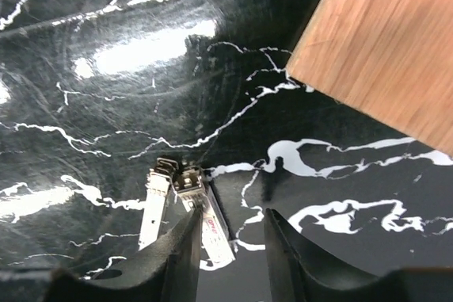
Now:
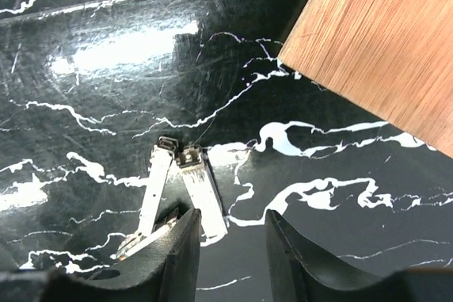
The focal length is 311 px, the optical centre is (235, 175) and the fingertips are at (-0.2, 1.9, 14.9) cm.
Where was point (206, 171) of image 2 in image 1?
[208, 194]
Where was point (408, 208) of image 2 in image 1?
[441, 231]
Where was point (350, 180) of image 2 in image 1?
[373, 202]
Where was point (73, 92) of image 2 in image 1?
[62, 112]
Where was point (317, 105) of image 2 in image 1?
[334, 120]
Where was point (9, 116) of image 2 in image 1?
out of view
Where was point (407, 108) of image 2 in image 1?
[442, 123]
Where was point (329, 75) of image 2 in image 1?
[347, 88]
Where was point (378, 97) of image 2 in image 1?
[407, 112]
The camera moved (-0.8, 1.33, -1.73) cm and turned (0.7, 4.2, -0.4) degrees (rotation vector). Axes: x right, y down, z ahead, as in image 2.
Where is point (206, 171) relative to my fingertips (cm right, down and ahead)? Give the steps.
Same point in image 1: (208, 194)
Lens distortion: small
Corrected for the turn = (208, 194) rotated by (-0.7, -4.2, 0.4) degrees = (185, 198)
Parallax in y = 198 - 171 = 27 px
Pixels from centre = 198 - 175 = 23 px
Depth = (focal length × move down - pixels from centre × move ahead) / parallax = (311 × 1.33 - 23 × (-1.73)) / 27 = (413.63 - (-39.79)) / 27 = 453.42 / 27 = 16.8 cm
Right of the camera = (x - centre x) × depth / focal length = (206 - 235) × 16.8 / 311 = -1.6 cm
Down from the camera = (y - centre y) × depth / focal length = (171 - 175) × 16.8 / 311 = -0.2 cm
Offset = (right, down, depth) - fingertips = (-1.6, -0.2, 16.8) - (-0.2, 1.9, 14.9) = (-1.4, -2.1, 1.9) cm
If I closed now, would that point be between the fingertips? no
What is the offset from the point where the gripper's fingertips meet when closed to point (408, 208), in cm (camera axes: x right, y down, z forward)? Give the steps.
Same point in image 1: (441, 231)
Lens distortion: small
Corrected for the turn = (441, 231) rotated by (-0.7, -4.2, 0.4) degrees = (410, 234)
Parallax in y = 234 - 208 = 26 px
Pixels from centre = 234 - 175 = 59 px
Depth = (focal length × move down - pixels from centre × move ahead) / parallax = (311 × 1.33 - 59 × (-1.73)) / 26 = (413.63 - (-102.07)) / 26 = 515.7 / 26 = 19.8 cm
Right of the camera = (x - centre x) × depth / focal length = (408 - 235) × 19.8 / 311 = 11.0 cm
Down from the camera = (y - centre y) × depth / focal length = (208 - 175) × 19.8 / 311 = 2.1 cm
Offset = (right, down, depth) - fingertips = (11.0, 2.1, 19.8) - (-0.2, 1.9, 14.9) = (11.2, 0.2, 4.9) cm
If I closed now, would that point be between the fingertips? no
